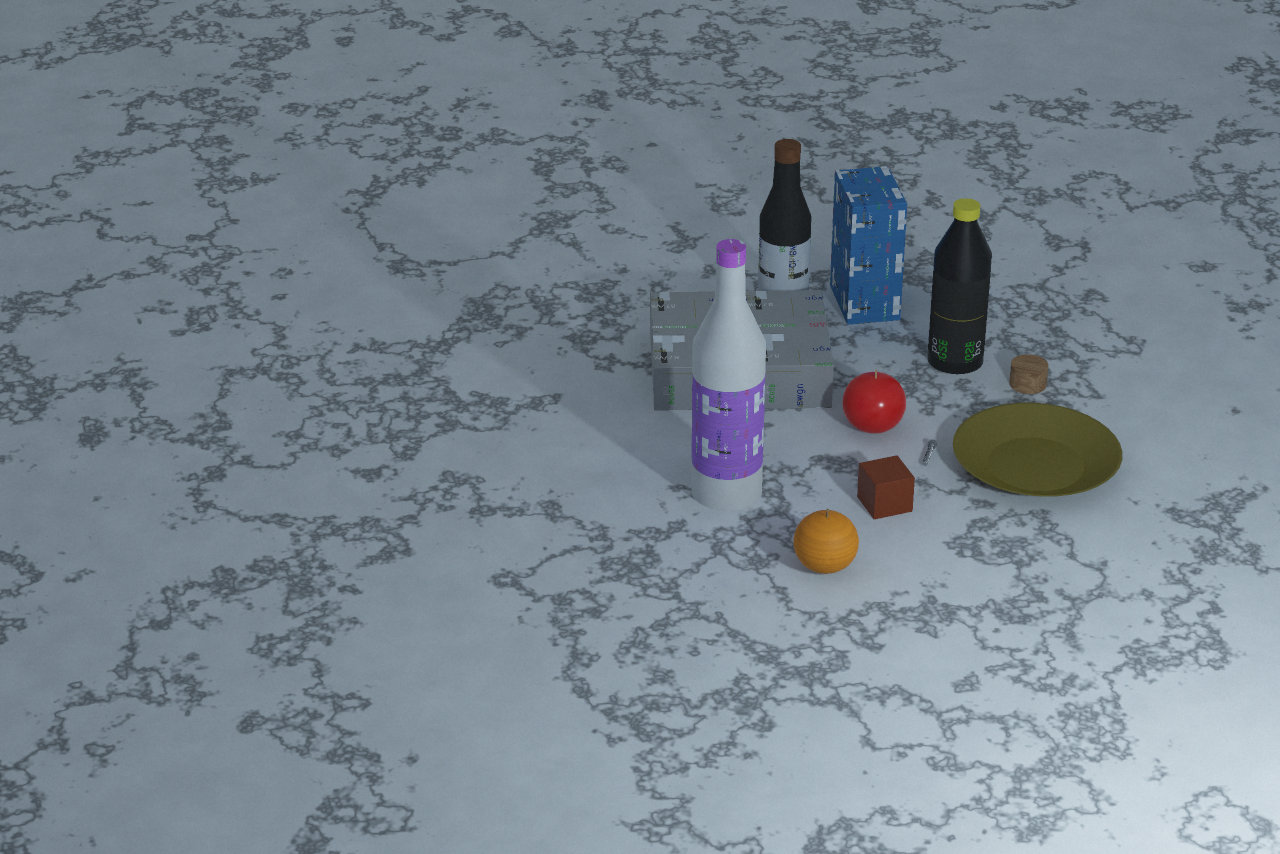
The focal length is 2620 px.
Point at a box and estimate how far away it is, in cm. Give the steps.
Position in the image: (868, 245)
Edge pixels: (865, 322), (871, 168)
Apparent size = √((871 − 865)² + (322 − 168)²) = 154 px
Real size ≈ 18.1 cm
Distance = focal length × real size / apparent size = 2620 × 18.1 / 154 = 307.9 cm
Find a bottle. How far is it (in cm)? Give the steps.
Position in the image: (728, 392)
Edge pixels: (692, 374), (764, 375)
Apparent size = √((764 − 692)² + (375 − 374)²) = 72 px
Real size ≈ 7.4 cm
Distance = focal length × real size / apparent size = 2620 × 7.4 / 72 = 269.3 cm
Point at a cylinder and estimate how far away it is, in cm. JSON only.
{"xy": [1028, 374], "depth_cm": 296.3}
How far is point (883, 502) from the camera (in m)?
2.76
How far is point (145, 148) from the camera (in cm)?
348.6
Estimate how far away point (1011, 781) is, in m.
2.42
